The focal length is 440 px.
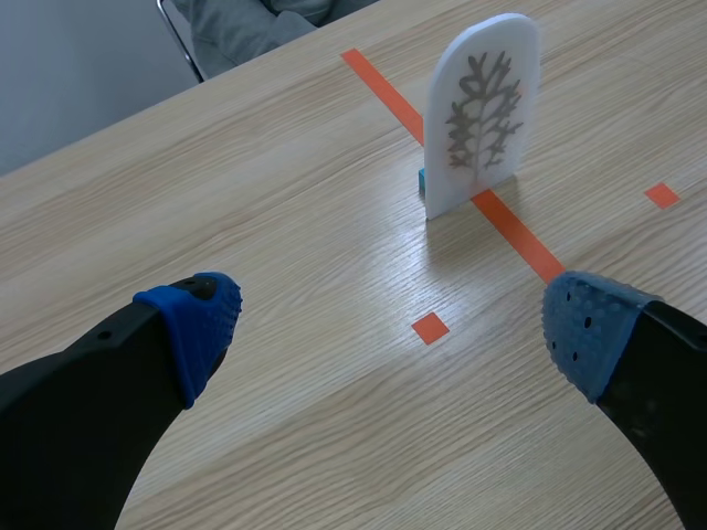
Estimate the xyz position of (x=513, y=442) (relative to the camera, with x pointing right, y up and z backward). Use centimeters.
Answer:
(9.9, -10.7, -27.4)

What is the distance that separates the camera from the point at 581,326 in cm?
9.8

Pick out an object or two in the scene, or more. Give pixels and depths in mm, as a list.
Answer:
- leaf card (483, 116): 299 mm

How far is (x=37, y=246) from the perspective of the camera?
41.8 centimetres

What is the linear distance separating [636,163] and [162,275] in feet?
1.363

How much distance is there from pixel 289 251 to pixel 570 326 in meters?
0.290

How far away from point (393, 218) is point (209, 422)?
0.705ft

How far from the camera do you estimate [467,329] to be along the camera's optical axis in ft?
1.030

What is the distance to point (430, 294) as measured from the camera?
33.1 cm

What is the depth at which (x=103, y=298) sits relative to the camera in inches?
14.80

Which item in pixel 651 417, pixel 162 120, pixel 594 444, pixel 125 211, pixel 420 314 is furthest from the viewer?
pixel 162 120

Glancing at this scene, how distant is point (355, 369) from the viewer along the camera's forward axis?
0.312 m

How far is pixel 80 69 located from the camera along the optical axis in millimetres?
830

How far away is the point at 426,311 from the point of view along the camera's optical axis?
325 millimetres

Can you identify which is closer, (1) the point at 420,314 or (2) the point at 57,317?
(1) the point at 420,314

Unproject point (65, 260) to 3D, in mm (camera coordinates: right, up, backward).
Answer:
(-273, 13, -404)

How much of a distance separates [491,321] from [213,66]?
0.652 meters

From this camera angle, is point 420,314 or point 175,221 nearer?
point 420,314
